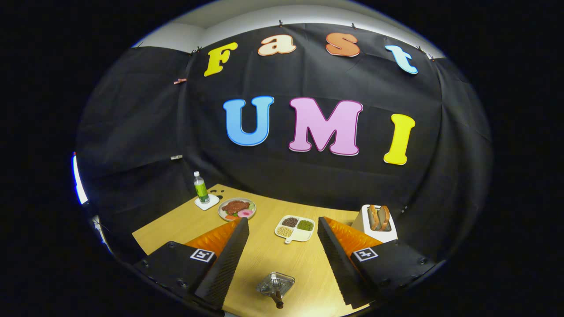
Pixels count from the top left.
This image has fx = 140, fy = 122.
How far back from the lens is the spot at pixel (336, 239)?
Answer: 9.6 cm
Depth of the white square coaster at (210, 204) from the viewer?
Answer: 74.3 cm
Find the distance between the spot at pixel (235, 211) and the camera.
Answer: 67.7 cm
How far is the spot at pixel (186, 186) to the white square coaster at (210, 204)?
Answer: 54.9 cm
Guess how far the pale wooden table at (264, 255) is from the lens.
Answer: 42.4 cm
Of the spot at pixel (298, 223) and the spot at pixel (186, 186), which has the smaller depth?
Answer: the spot at pixel (298, 223)
